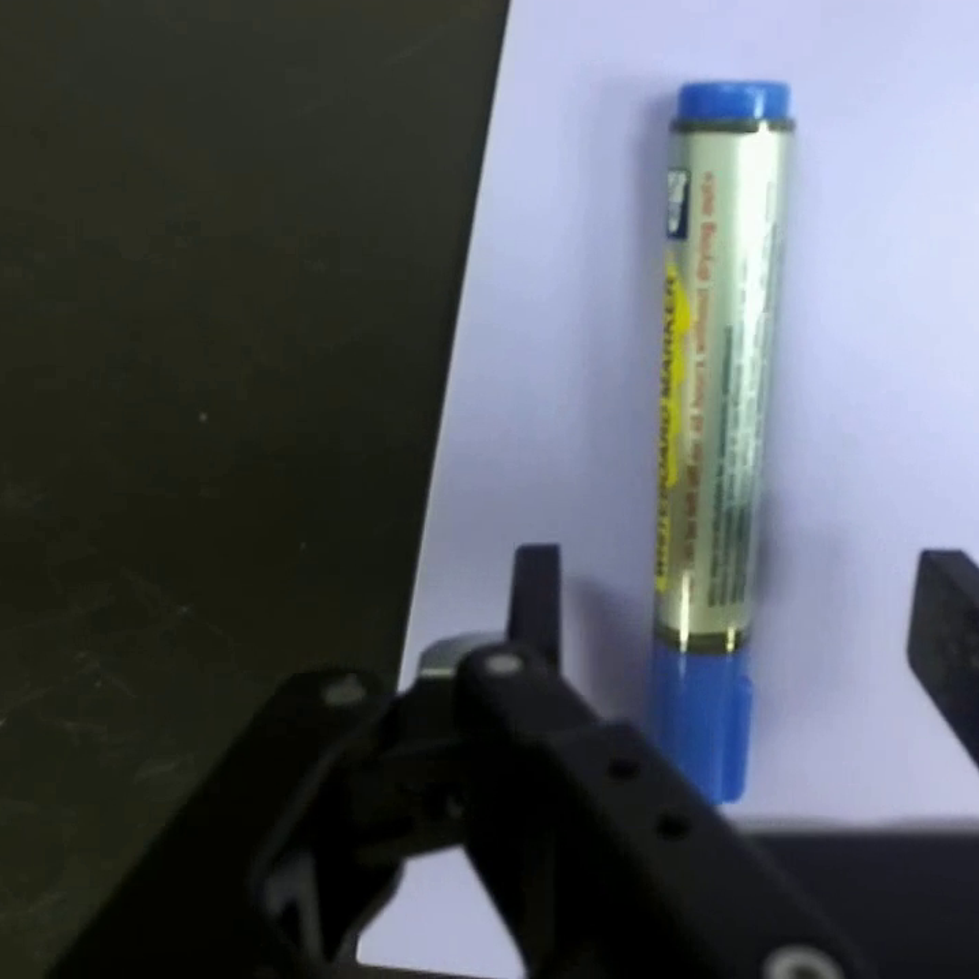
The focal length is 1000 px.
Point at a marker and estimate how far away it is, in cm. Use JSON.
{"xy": [731, 120], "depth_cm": 15.5}
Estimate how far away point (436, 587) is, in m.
0.19
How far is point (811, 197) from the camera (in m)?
0.17
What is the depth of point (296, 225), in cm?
16.8
